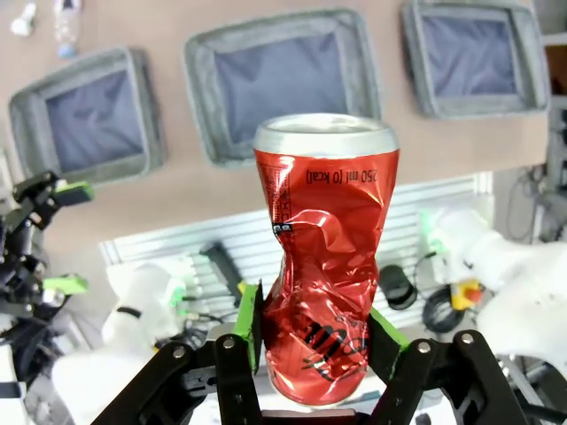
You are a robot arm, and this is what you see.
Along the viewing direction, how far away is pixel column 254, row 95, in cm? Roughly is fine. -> Approx. 52cm.
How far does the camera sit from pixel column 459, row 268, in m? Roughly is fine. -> Approx. 0.73m.
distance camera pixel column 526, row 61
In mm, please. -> Approx. 455mm.
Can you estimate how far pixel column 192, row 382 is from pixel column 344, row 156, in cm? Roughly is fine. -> Approx. 9cm.
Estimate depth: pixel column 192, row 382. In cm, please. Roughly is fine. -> Approx. 10cm.
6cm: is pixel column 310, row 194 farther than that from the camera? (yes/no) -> Yes.
